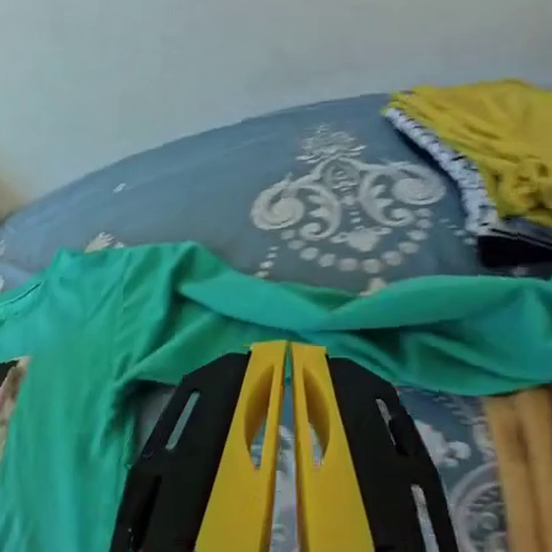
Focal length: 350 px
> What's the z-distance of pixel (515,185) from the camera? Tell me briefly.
Relative to the camera, pixel (515,185) sits at a depth of 24.2 centimetres.
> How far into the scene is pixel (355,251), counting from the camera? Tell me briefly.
Along the camera's viewing axis, pixel (355,251) is 38.2 centimetres out.
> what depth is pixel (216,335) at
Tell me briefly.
Seen from the camera, pixel (216,335) lies at a depth of 33.6 centimetres.
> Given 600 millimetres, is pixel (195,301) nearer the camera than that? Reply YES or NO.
YES.
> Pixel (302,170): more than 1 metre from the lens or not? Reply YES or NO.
NO.
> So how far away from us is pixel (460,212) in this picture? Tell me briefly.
Looking through the camera, pixel (460,212) is about 39.0 centimetres away.
